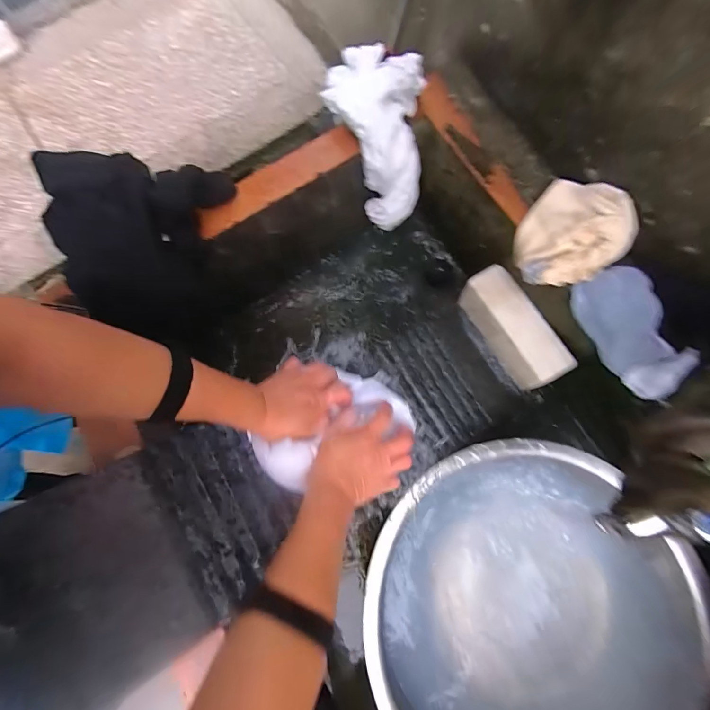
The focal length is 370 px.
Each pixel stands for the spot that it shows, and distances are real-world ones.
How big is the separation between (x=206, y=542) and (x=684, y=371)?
586mm

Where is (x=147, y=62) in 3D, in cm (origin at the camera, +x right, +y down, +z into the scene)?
(-75.0, -105.8, 132.4)

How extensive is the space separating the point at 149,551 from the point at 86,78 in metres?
1.708

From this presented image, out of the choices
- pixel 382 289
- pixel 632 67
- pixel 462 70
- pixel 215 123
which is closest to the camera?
pixel 632 67

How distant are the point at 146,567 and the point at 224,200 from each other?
0.464m

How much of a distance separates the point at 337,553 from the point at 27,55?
197.6cm

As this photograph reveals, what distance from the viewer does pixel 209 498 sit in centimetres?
42.1

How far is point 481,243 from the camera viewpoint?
0.619m

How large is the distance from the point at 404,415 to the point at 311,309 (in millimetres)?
344

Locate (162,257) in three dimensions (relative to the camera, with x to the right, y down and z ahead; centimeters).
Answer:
(-27.1, -13.8, 51.5)

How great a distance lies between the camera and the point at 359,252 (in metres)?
0.758

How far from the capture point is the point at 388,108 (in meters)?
0.513

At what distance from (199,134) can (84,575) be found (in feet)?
4.380

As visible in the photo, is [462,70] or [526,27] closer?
[526,27]

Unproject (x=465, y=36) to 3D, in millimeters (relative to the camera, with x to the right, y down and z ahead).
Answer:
(162, -466, 537)

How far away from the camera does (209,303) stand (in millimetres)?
643

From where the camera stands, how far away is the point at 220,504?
1.387ft

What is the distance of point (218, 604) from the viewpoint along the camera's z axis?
37.9 cm

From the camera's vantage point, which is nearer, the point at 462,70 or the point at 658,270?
the point at 658,270

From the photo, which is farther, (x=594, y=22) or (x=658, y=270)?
(x=658, y=270)

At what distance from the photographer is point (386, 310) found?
74.0 centimetres

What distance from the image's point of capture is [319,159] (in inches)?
20.98

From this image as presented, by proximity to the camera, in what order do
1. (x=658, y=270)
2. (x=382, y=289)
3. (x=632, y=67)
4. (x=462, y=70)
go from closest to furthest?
(x=632, y=67)
(x=658, y=270)
(x=462, y=70)
(x=382, y=289)
